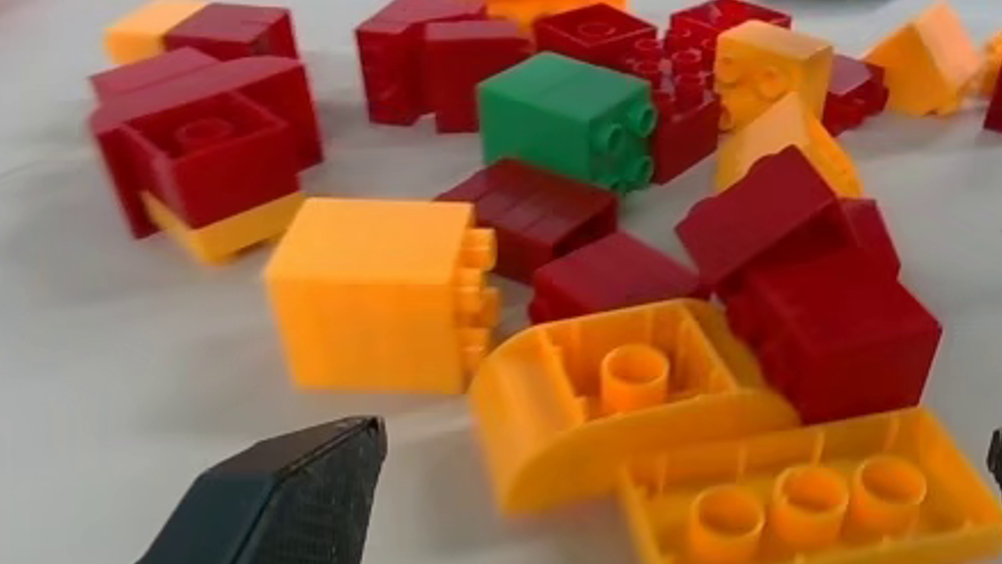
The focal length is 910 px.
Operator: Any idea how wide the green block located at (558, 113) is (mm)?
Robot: 47 mm
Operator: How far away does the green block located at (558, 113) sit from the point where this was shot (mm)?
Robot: 236 mm
